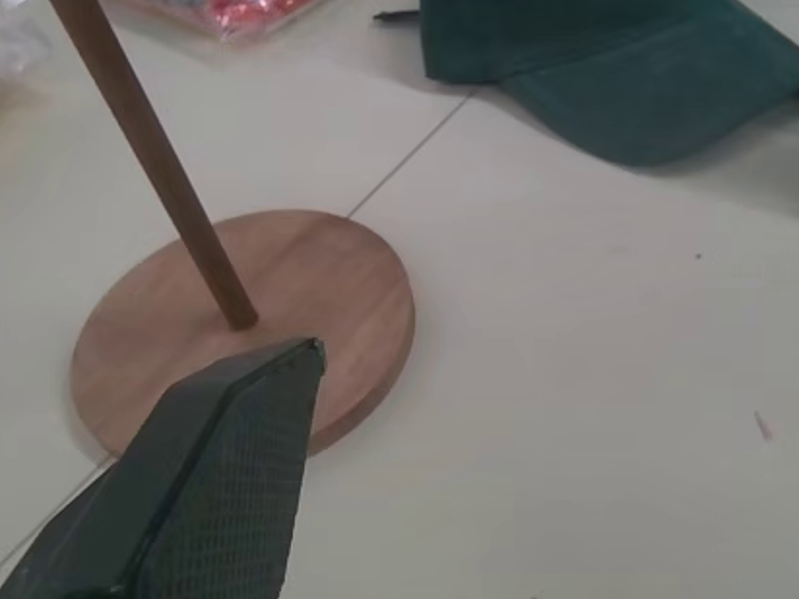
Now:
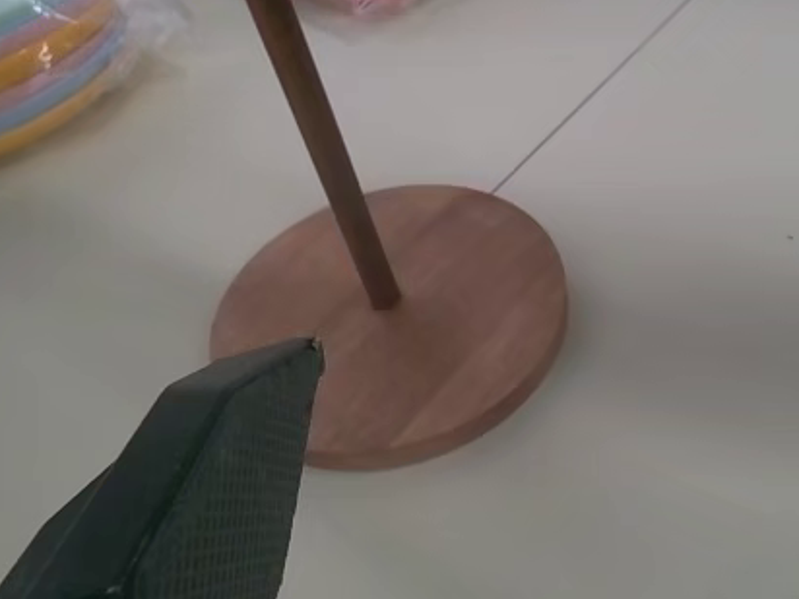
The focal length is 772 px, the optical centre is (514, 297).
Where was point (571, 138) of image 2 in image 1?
[424, 161]
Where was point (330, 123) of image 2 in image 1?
[172, 161]
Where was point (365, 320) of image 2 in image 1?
[223, 342]
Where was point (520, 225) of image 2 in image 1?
[372, 247]
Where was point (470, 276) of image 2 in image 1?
[324, 296]
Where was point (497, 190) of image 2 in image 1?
[351, 215]
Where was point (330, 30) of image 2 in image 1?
[196, 55]
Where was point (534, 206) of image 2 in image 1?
[388, 227]
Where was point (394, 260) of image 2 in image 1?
[252, 284]
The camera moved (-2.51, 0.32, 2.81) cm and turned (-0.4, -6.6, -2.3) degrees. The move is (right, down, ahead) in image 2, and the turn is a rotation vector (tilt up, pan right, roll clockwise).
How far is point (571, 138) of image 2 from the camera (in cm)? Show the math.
Match in image 1: (424, 161)
Lens distortion: small
Corrected for the turn = (424, 161) rotated by (0.4, 6.6, 2.3) degrees = (519, 155)
Shift in x = 519 − 571 = -52 px
Pixels from centre = 519 − 514 = 5 px
Depth = (focal length × move right − pixels from centre × move ahead) ÷ shift = (772 × (-2.51) − 5 × 2.81) ÷ (-52) = (-1937.72 − 14.05) ÷ (-52) = -1951.77 ÷ (-52) = 37.5 cm
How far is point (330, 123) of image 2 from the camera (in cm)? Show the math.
Match in image 1: (172, 161)
Lens distortion: small
Corrected for the turn = (172, 161) rotated by (0.4, 6.6, 2.3) degrees = (279, 150)
Shift in x = 279 − 330 = -51 px
Pixels from centre = 279 − 514 = -235 px
Depth = (focal length × move right − pixels from centre × move ahead) ÷ shift = (772 × (-2.51) − (-235) × 2.81) ÷ (-51) = (-1937.72 − (-660.35)) ÷ (-51) = -1277.37 ÷ (-51) = 25.0 cm
